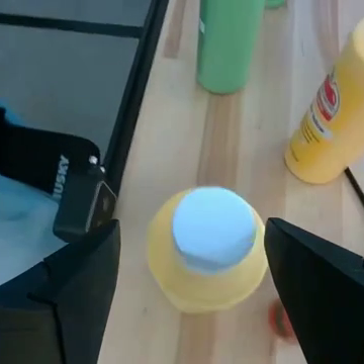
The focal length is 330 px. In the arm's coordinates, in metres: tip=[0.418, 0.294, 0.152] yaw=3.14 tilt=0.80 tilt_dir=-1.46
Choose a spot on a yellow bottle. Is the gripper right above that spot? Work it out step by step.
Yellow bottle: at (208, 248)
Going straight down, the gripper lands at: (201, 235)
Error right in the picture: about 0.002 m
Error up in the picture: about -0.005 m
Picture right, in the arm's axes = (cos(yaw), sin(yaw)) = (cos(3.14), sin(3.14)) = (-1.000, 0.002)
Picture up, in the arm's axes = (-sin(yaw), cos(yaw)) = (-0.002, -1.000)
Move = error right * picture right + error up * picture up = 0.002 * (-1.000, 0.002) + (-0.005) * (-0.002, -1.000) = (-0.002, 0.005) m
Target = tip + move = (0.418, 0.294) + (-0.002, 0.005) = (0.416, 0.299) m
Distance to move = sqrt((-0.002)^2 + 0.005^2) = 0.005 m
Lined up (within 0.02 m)? 0.005 < 0.02, so yes
